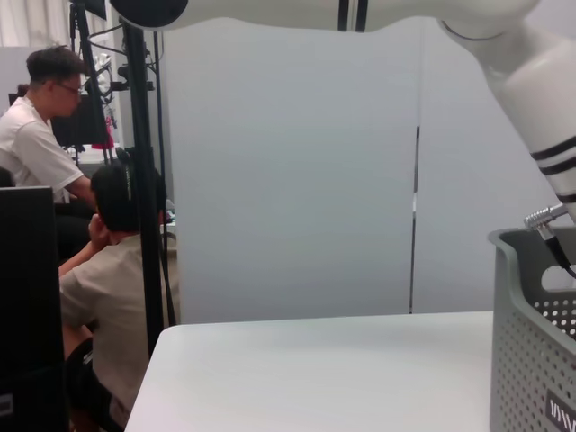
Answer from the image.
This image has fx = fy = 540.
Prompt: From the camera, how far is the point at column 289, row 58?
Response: about 82.0 cm

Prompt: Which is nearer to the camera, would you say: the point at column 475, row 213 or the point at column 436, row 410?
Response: the point at column 436, row 410

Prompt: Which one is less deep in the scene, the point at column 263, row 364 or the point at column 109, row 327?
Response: the point at column 263, row 364

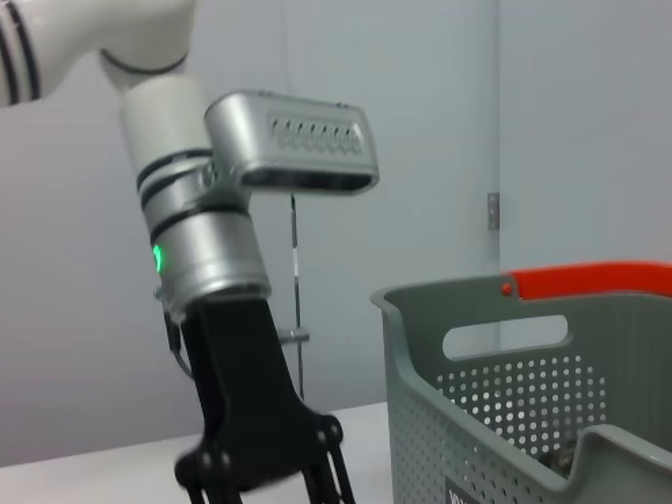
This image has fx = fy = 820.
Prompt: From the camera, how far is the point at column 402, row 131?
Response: about 94.1 cm

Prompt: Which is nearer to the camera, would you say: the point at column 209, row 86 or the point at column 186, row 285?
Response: the point at column 186, row 285

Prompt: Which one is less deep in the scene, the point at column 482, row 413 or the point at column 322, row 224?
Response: the point at column 482, row 413

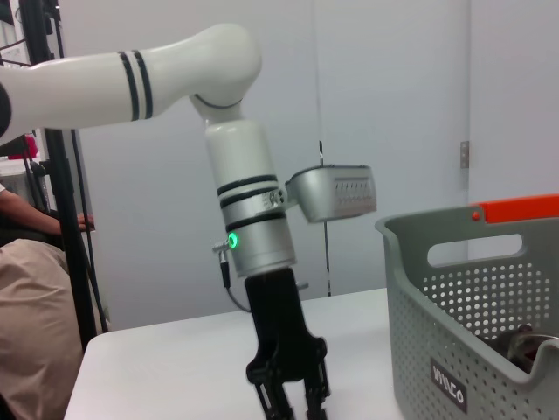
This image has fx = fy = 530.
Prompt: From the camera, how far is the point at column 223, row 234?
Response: about 90.4 cm

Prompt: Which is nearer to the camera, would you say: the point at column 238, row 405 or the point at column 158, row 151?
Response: the point at column 238, row 405

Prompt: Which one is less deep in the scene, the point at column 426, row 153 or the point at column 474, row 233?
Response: the point at column 474, row 233

